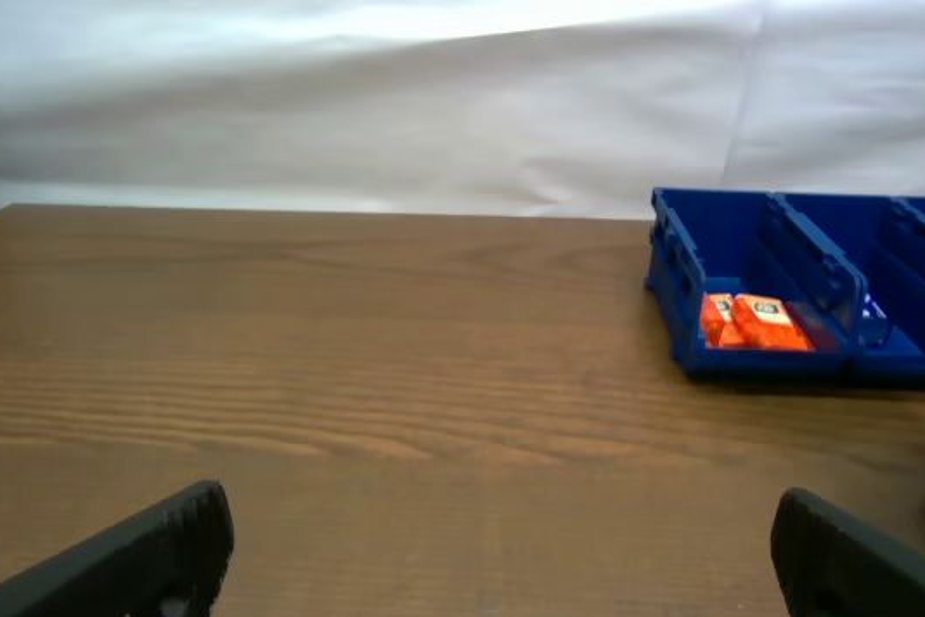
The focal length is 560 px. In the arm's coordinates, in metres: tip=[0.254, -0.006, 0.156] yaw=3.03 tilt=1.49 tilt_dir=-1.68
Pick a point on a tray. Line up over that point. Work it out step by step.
Tray: at (849, 354)
Where the gripper would land: below the picture
Error right in the picture: about 0.213 m
Error up in the picture: about 0.234 m
Picture right, in the arm's axes = (cos(yaw), sin(yaw)) = (cos(3.03), sin(3.03)) = (-0.994, 0.111)
Picture up, in the arm's axes = (-sin(yaw), cos(yaw)) = (-0.111, -0.994)
Move = error right * picture right + error up * picture up = 0.213 * (-0.994, 0.111) + 0.234 * (-0.111, -0.994) = (-0.238, -0.209) m
New position = tip + move = (0.254, -0.006) + (-0.238, -0.209) = (0.016, -0.215) m
Length of the move = sqrt((-0.238)^2 + (-0.209)^2) = 0.317 m
Lined up already (within 0.02 m)? 0.317 >= 0.02, so no
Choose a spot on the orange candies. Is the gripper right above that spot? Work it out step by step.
Orange candies: at (754, 321)
Where the gripper would land: below the picture
Error right in the picture: about 0.166 m
Error up in the picture: about 0.270 m
Picture right, in the arm's axes = (cos(yaw), sin(yaw)) = (cos(3.03), sin(3.03)) = (-0.994, 0.111)
Picture up, in the arm's axes = (-sin(yaw), cos(yaw)) = (-0.111, -0.994)
Move = error right * picture right + error up * picture up = 0.166 * (-0.994, 0.111) + 0.270 * (-0.111, -0.994) = (-0.195, -0.250) m
New position = tip + move = (0.254, -0.006) + (-0.195, -0.250) = (0.059, -0.256) m
Length of the move = sqrt((-0.195)^2 + (-0.250)^2) = 0.317 m
Lined up (within 0.02 m)? 0.317 >= 0.02, so no
